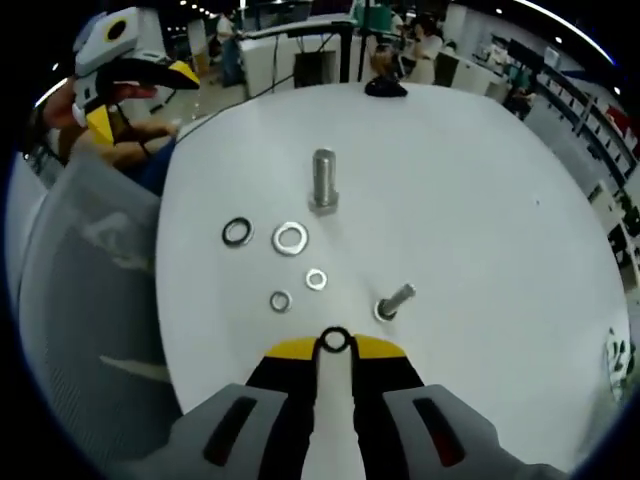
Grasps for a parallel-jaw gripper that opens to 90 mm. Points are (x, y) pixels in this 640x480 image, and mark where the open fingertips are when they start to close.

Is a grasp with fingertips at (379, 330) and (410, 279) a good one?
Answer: Yes

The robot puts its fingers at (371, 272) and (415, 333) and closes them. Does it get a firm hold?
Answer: Yes

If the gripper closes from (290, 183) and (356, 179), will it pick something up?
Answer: Yes

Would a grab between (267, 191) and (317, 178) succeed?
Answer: No

